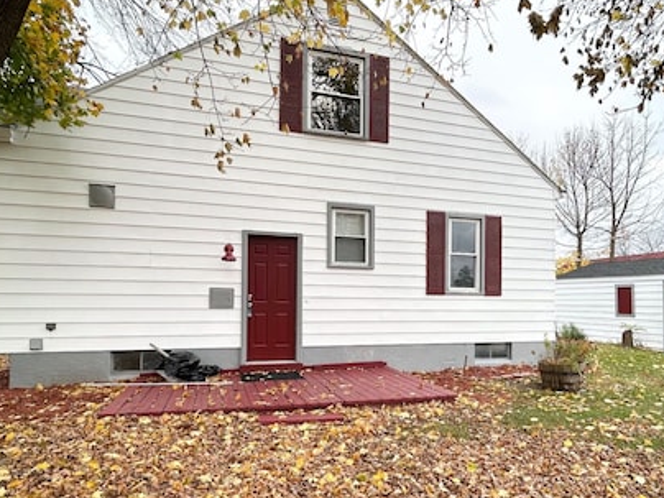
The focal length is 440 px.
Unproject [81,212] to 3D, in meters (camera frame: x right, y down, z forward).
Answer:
(-3.85, -0.50, 7.01)

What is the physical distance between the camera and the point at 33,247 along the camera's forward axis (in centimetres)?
676

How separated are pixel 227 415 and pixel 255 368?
219cm

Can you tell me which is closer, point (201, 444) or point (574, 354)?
point (201, 444)

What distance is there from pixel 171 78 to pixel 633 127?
24268 mm

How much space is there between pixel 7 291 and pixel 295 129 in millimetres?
5167

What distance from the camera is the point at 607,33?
12.8 ft

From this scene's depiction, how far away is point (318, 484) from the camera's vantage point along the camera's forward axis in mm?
3293

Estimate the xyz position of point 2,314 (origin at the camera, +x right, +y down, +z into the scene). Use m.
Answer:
(-4.84, 1.01, 6.55)

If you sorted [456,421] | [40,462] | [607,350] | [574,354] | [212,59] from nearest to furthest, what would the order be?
[40,462] → [456,421] → [574,354] → [212,59] → [607,350]

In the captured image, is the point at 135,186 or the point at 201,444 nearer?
the point at 201,444

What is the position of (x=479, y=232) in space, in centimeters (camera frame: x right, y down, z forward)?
(301, -28, 890)

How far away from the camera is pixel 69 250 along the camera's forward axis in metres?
6.90

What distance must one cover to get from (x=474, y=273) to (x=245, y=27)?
20.1ft

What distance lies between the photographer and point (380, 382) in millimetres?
6652

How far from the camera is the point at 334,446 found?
13.6 ft

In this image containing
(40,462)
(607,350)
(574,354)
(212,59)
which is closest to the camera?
(40,462)

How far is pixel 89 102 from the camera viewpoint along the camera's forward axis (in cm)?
685

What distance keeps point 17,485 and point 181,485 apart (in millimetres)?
1212

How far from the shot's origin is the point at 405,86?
874 centimetres

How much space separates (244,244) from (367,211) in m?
2.35

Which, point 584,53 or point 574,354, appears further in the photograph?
point 574,354

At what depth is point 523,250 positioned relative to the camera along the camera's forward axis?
907 centimetres
